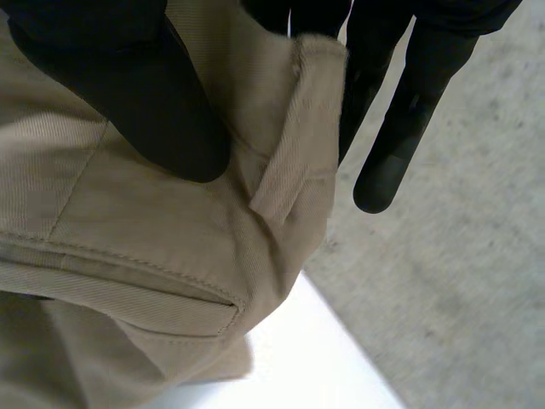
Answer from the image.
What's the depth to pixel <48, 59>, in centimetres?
Roughly 5.7 centimetres.
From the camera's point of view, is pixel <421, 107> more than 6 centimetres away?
Yes.
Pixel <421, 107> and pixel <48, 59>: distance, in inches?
Roughly 4.4 inches.
